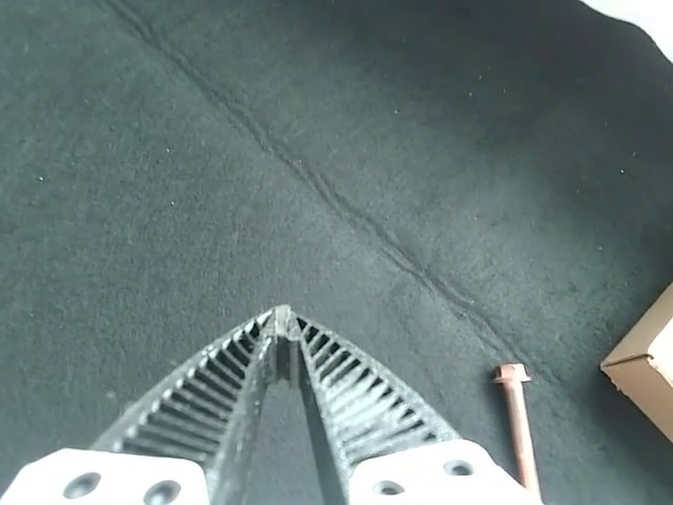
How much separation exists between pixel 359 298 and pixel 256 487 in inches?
3.99

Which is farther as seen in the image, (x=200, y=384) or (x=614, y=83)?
(x=614, y=83)

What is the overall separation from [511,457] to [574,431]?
41 mm

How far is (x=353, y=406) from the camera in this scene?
0.299ft

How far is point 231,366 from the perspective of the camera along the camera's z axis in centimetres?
10.3

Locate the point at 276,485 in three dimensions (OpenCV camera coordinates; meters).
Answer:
(-0.023, 0.108, 0.215)

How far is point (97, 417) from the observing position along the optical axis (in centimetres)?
22.2

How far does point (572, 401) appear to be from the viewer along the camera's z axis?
10.19 inches

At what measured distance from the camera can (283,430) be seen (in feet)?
0.732

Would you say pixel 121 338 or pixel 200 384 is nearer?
pixel 200 384

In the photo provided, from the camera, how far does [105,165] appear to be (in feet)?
0.874

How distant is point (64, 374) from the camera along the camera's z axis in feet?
0.760

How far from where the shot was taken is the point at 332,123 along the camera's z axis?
29.4 cm

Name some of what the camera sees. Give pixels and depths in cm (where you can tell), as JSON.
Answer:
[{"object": "loose bolt", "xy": [515, 427], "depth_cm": 24.4}, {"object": "cardboard box", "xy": [648, 368]}]

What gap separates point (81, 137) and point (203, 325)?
13.1 centimetres

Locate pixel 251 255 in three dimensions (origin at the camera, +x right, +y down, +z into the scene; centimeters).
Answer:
(-4.1, 0.6, 25.6)

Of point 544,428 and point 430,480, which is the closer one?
point 430,480

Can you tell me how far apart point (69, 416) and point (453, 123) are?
265 millimetres
